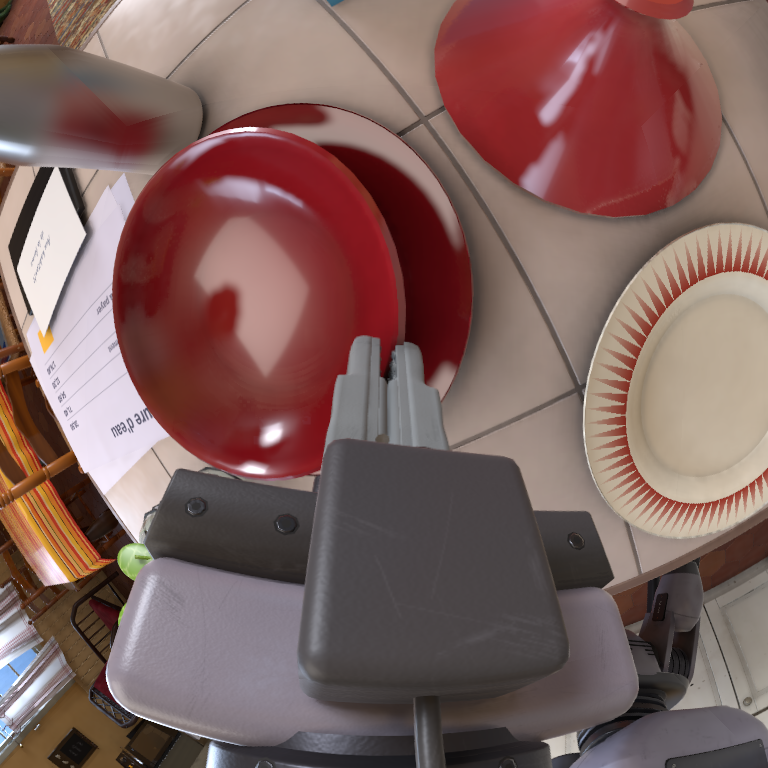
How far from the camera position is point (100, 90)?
117mm

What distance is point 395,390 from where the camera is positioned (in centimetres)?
12.3

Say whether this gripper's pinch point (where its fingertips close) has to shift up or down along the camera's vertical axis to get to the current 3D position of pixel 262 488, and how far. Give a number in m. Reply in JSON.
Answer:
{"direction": "down", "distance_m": 0.027}

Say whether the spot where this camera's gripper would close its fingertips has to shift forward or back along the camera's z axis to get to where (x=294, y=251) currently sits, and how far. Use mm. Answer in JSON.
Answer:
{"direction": "forward", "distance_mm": 33}

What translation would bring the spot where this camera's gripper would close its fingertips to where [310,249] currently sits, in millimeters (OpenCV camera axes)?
(-38, -64, 31)

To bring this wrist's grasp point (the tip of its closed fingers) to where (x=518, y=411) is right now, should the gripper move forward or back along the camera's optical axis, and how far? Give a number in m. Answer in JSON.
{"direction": "forward", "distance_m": 0.055}

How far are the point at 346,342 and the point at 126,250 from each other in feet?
0.46

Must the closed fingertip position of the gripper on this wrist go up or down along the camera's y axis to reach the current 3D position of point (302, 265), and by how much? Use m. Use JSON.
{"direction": "up", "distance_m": 0.056}

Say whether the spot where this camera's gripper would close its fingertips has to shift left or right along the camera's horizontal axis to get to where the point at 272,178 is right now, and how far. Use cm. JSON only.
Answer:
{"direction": "left", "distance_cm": 5.4}

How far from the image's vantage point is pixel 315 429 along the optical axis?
0.635 ft

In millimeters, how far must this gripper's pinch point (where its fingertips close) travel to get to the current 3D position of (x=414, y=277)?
58

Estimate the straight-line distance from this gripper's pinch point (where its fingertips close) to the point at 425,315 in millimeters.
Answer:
49

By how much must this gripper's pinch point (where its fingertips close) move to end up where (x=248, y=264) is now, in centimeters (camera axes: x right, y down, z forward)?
(-7.6, -6.1, 4.2)

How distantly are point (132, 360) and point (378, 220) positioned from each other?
0.552 ft

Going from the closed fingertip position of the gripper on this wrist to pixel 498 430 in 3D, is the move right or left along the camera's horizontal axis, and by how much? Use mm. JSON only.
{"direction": "right", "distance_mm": 69}

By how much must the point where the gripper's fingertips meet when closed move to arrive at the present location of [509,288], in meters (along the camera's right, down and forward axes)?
(0.068, -0.045, 0.035)

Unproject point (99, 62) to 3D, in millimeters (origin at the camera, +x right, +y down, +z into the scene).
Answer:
(-153, -173, 110)

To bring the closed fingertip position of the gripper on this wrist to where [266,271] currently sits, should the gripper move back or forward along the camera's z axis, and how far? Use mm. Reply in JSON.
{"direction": "forward", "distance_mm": 41}

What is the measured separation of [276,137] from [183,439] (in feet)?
0.55

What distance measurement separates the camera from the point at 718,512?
17.6cm
